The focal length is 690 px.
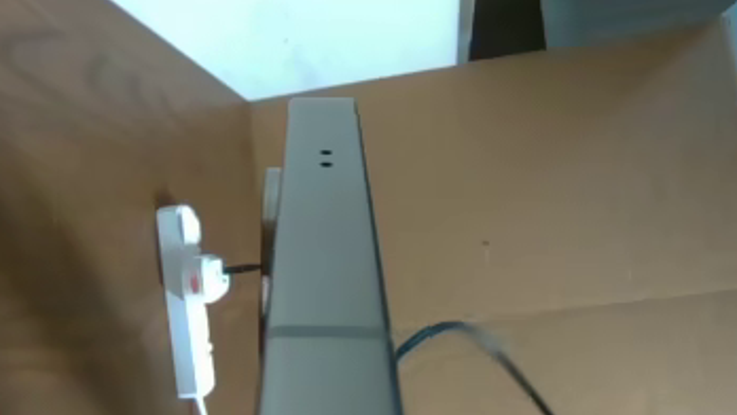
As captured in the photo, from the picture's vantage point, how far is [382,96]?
1.150 metres

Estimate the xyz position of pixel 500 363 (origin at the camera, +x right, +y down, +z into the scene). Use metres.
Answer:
(0.206, 0.245, 1.089)

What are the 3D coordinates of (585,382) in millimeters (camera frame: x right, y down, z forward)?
(331, 269, 1066)

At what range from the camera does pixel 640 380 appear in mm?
1052

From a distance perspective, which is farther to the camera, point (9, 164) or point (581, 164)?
point (581, 164)

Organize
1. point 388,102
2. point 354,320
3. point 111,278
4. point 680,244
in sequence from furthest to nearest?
point 388,102 → point 680,244 → point 111,278 → point 354,320

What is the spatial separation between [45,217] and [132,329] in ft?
0.530

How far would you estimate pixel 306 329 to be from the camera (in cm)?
8.9

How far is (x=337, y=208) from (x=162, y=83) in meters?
0.745

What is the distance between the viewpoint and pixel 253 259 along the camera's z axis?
110.3 cm

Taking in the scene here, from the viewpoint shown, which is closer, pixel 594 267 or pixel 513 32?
pixel 594 267

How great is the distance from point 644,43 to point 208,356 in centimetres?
81.0

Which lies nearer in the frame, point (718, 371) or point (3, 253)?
point (3, 253)

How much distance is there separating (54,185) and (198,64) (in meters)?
0.450

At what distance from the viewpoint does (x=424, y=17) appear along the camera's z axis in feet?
2.914

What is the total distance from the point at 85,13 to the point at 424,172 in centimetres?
62.2

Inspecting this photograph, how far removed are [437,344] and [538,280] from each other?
0.189m

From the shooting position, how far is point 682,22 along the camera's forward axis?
3.736ft

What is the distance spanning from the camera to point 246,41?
0.877 meters

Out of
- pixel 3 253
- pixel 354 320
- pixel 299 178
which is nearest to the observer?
pixel 354 320

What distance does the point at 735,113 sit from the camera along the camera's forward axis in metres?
1.062

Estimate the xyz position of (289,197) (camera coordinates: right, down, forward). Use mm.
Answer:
(-14, -2, 116)

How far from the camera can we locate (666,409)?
1044 millimetres
